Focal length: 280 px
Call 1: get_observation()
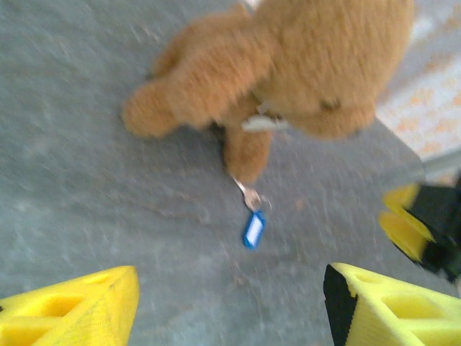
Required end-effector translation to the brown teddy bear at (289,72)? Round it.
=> Roughly 4 cm right, 5 cm up and 12 cm forward.
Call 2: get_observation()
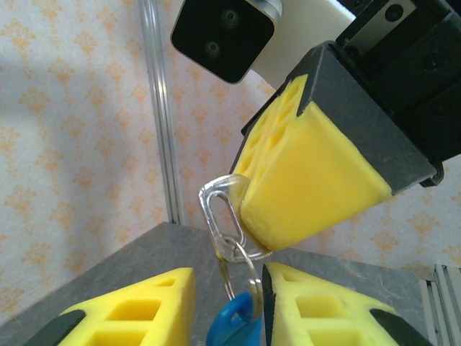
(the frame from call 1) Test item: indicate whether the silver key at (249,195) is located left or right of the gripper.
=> The silver key at (249,195)? right.
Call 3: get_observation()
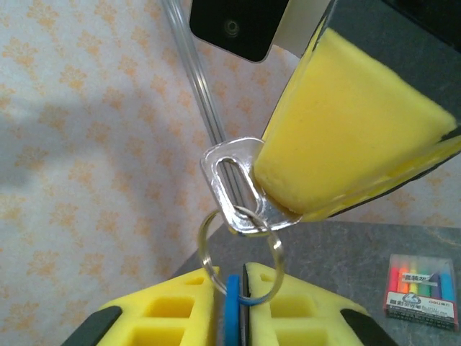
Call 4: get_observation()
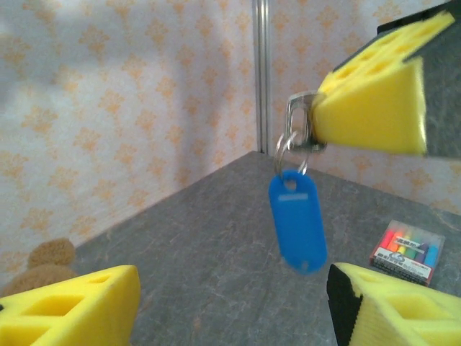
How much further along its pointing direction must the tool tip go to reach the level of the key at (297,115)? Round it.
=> 5 cm forward.
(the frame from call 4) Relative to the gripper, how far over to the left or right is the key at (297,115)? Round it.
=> Should be 3 cm right.
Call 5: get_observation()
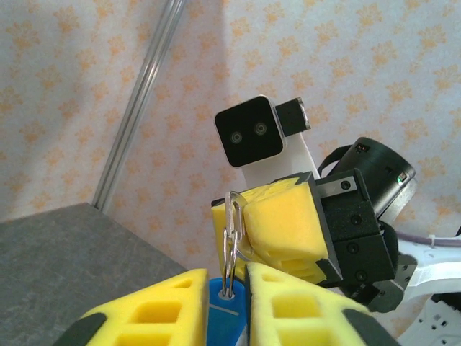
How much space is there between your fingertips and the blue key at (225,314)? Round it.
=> 1 cm from the fingertips.
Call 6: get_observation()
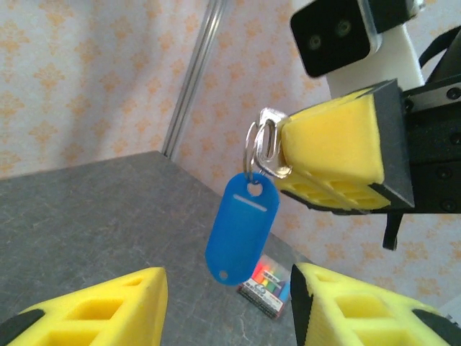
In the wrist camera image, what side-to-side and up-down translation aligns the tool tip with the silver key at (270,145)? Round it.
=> Shift it 1 cm right and 4 cm up.
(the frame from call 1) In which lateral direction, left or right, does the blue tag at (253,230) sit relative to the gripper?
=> Going by the photo, right.
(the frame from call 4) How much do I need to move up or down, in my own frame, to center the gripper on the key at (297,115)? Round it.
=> Just 4 cm up.
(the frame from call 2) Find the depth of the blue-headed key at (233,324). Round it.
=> About 8 cm.
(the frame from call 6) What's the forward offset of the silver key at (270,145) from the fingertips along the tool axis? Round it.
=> Approximately 3 cm.
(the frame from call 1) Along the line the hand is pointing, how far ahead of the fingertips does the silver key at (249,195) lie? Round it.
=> 22 cm ahead.
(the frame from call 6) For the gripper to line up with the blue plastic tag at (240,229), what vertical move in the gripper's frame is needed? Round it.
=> Roughly 1 cm up.
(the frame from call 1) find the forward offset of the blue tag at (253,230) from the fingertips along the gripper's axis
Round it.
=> 19 cm ahead.
